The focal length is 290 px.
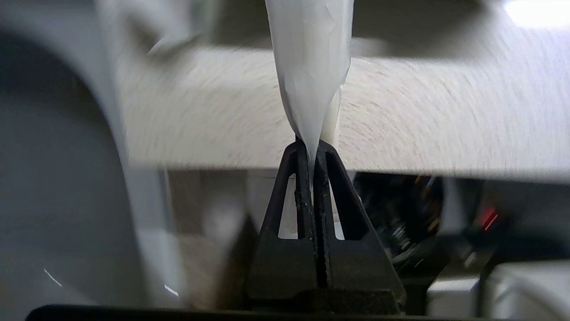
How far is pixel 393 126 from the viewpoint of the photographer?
0.253m

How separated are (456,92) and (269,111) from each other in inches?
6.24

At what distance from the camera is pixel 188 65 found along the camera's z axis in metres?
0.241

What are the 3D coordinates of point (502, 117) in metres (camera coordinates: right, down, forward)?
(0.185, -0.039, 0.246)

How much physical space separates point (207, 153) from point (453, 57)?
0.224 meters

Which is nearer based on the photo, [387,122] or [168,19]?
[168,19]

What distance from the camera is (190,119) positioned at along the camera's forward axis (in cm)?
25.6

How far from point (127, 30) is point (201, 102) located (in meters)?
0.080

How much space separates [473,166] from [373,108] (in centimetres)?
10.9

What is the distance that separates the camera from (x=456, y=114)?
0.810ft

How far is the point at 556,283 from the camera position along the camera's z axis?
0.308 metres

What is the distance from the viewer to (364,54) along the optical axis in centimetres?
23.4

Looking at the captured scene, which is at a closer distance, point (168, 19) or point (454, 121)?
point (168, 19)

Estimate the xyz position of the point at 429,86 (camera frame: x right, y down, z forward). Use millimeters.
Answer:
(119, -63, 240)

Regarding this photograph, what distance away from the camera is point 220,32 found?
23.4 centimetres

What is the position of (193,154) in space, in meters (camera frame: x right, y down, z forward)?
(-0.087, -0.008, 0.269)

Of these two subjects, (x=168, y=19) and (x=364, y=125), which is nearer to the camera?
(x=168, y=19)

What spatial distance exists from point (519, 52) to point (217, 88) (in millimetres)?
247

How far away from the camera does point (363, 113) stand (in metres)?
0.250

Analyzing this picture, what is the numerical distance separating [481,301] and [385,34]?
31.6 centimetres

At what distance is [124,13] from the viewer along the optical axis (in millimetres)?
229
